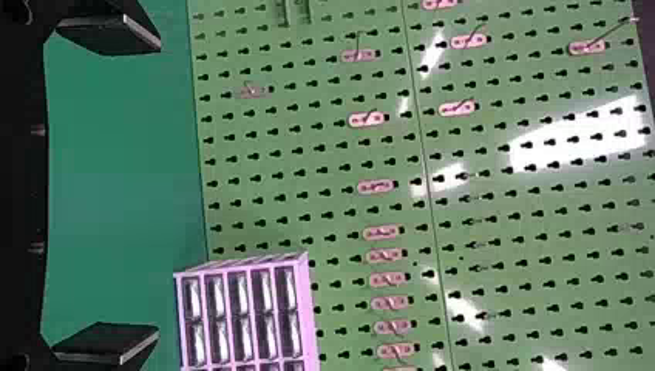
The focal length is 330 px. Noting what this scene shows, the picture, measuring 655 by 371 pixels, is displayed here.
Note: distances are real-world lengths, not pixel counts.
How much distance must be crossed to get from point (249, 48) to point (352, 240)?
497 millimetres

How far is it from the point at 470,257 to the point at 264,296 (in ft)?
1.427

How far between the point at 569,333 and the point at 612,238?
0.218 metres

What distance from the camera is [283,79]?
2.487 feet

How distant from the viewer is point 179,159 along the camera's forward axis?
2.166 ft

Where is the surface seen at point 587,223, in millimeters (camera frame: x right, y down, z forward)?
(554, 75, 700)

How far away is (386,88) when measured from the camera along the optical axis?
0.742 meters

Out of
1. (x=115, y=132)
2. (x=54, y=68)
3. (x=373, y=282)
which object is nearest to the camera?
(x=54, y=68)

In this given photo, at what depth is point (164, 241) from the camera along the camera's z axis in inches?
22.28

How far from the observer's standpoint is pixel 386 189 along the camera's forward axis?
723 mm

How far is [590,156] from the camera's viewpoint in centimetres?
70.8

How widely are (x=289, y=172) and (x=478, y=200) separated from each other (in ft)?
1.352

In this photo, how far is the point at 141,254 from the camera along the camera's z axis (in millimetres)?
502

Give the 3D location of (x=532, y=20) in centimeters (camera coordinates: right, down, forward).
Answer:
(46.0, -37.3, 73.9)

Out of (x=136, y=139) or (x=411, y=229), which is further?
(x=411, y=229)

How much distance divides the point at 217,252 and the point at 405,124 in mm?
503

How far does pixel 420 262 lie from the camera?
71.0cm

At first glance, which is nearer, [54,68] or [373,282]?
[54,68]

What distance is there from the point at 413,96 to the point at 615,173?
1.505 feet

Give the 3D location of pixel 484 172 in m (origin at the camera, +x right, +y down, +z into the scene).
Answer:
(0.351, -0.035, 0.739)

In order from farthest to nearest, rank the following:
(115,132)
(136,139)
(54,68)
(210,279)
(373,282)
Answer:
(373,282)
(210,279)
(136,139)
(115,132)
(54,68)

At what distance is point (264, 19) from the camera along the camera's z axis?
30.52 inches

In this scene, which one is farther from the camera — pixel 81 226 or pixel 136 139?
pixel 136 139
